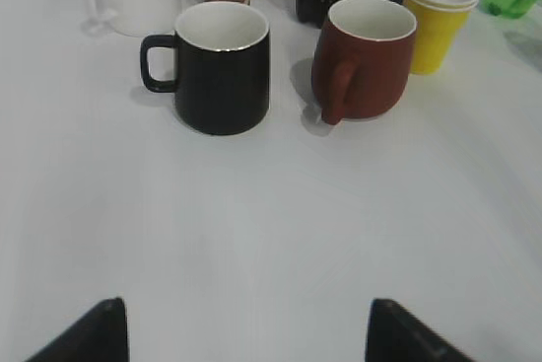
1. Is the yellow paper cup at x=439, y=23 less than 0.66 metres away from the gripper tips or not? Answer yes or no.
Yes
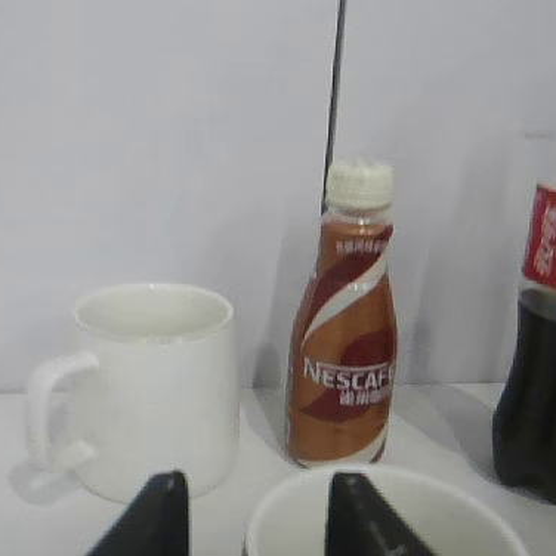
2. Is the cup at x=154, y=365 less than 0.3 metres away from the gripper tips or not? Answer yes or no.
Yes
